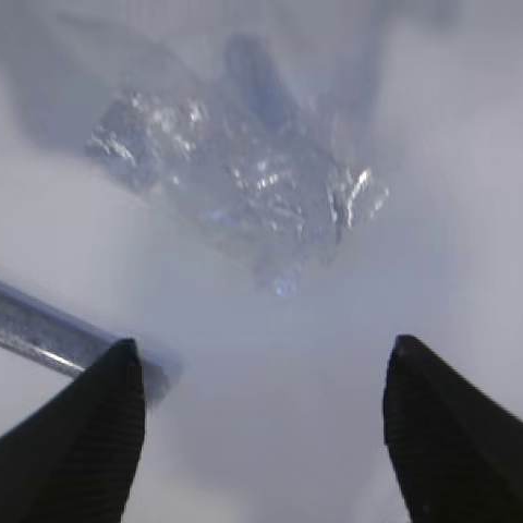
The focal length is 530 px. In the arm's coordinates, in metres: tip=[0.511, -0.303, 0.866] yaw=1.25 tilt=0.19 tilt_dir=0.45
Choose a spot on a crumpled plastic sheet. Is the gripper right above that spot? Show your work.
Crumpled plastic sheet: at (244, 180)
Spot straight below the gripper: (230, 205)
Offset right in the picture ~ 0.006 m
Offset up in the picture ~ 0.008 m
Picture right, in the arm's axes = (cos(yaw), sin(yaw)) = (cos(1.25), sin(1.25)) = (0.315, 0.949)
Picture up, in the arm's axes = (-sin(yaw), cos(yaw)) = (-0.949, 0.315)
Move = offset right * picture right + offset up * picture up = 0.006 * (0.315, 0.949) + 0.008 * (-0.949, 0.315) = (-0.006, 0.008) m
New position = tip + move = (0.511, -0.303) + (-0.006, 0.008) = (0.505, -0.295) m
Distance to move = sqrt((-0.006)**2 + 0.008**2) = 0.010 m
Lined up (within 0.02 m)? 0.010 < 0.02, so yes
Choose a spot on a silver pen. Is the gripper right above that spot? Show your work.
Silver pen: at (21, 316)
Spot straight below the gripper: (230, 205)
Offset right in the picture ~ -0.071 m
Offset up in the picture ~ -0.032 m
Picture right, in the arm's axes = (cos(yaw), sin(yaw)) = (cos(1.25), sin(1.25)) = (0.315, 0.949)
Picture up, in the arm's axes = (-sin(yaw), cos(yaw)) = (-0.949, 0.315)
Move = offset right * picture right + offset up * picture up = -0.071 * (0.315, 0.949) + (-0.032) * (-0.949, 0.315) = (0.008, -0.077) m
New position = tip + move = (0.511, -0.303) + (0.008, -0.077) = (0.519, -0.380) m
Distance to move = sqrt(0.008**2 + (-0.077)**2) = 0.077 m
Lined up (within 0.02 m)? 0.077 >= 0.02, so no
